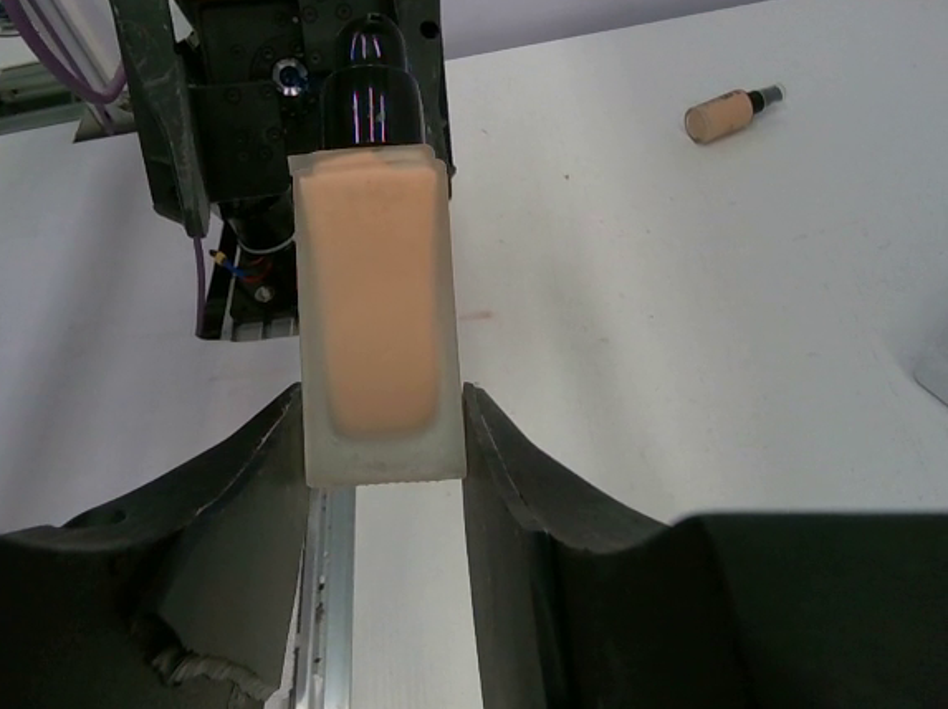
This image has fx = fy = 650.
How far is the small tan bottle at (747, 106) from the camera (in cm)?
65.0
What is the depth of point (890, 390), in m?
0.45
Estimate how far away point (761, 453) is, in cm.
44.2
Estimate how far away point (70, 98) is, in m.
0.93
